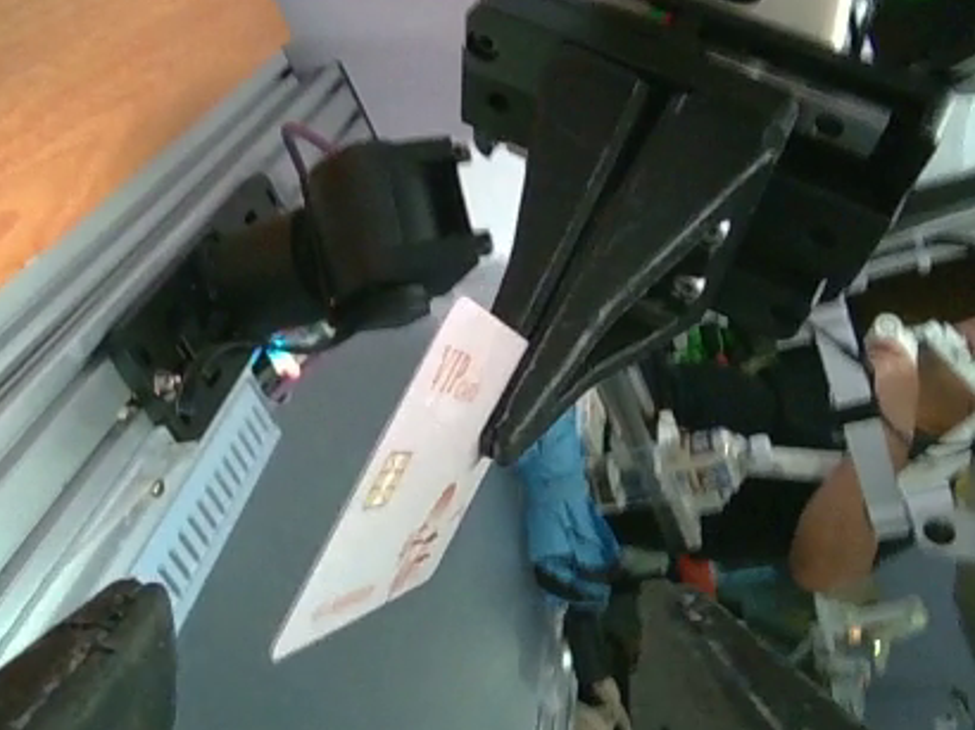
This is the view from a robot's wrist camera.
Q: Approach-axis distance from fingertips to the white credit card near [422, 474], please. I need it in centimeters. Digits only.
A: 4.2
